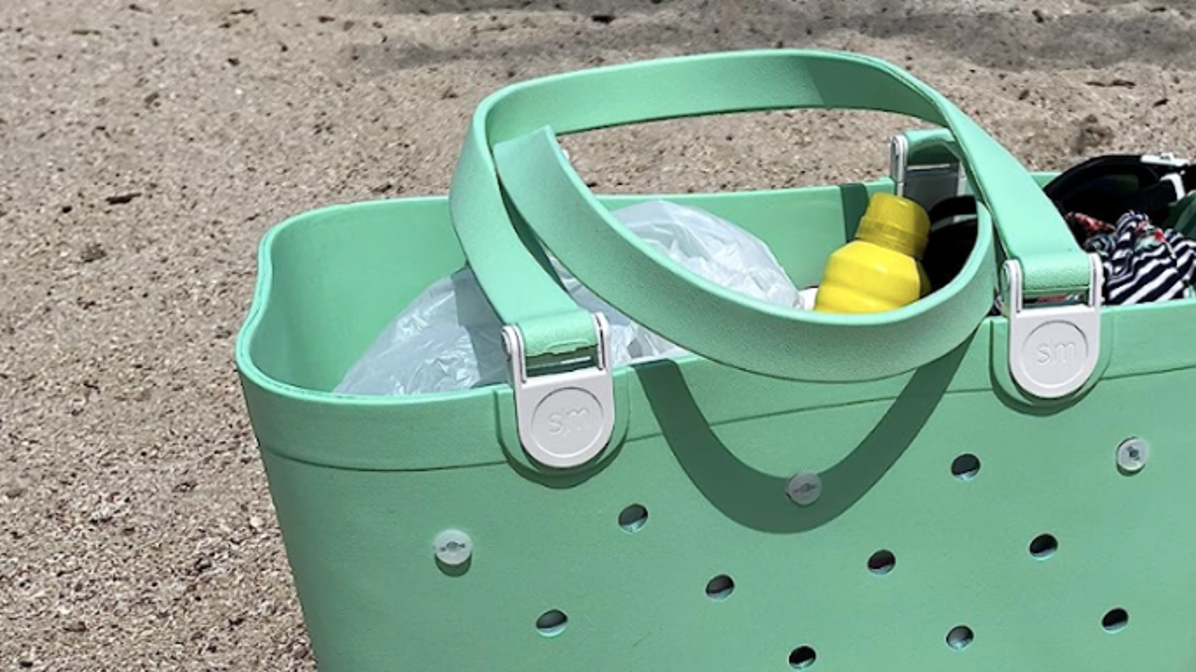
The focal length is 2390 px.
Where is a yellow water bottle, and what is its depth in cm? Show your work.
Location: (879, 260)
Edge pixels: (840, 311), (921, 206)
Apparent size = √((921 − 840)² + (311 − 206)²) = 133 px
Actual size ≈ 6.2 cm
Depth = focal length × actual size ÷ apparent size = 2390 × 6.2 ÷ 133 = 111.4 cm
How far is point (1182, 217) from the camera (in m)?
1.220
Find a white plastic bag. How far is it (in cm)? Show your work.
Location: (474, 327)
Edge pixels: (337, 386), (767, 246)
Apparent size = √((767 − 337)² + (386 − 246)²) = 452 px
Actual size ≈ 22.1 cm
Depth = focal length × actual size ÷ apparent size = 2390 × 22.1 ÷ 452 = 116.9 cm
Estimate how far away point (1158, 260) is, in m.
1.128
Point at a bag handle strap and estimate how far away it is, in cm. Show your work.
Location: (681, 292)
Edge pixels: (451, 192), (1085, 255)
Apparent size = √((1085 − 451)² + (255 − 192)²) = 637 px
Actual size ≈ 27.5 cm
Depth = focal length × actual size ÷ apparent size = 2390 × 27.5 ÷ 637 = 103.2 cm
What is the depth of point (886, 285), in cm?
110.6
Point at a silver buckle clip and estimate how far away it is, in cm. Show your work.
Location: (563, 405)
Edge pixels: (517, 327), (578, 465)
Apparent size = √((578 − 517)² + (465 − 327)²) = 151 px
Actual size ≈ 6.3 cm
Depth = focal length × actual size ÷ apparent size = 2390 × 6.3 ÷ 151 = 99.7 cm
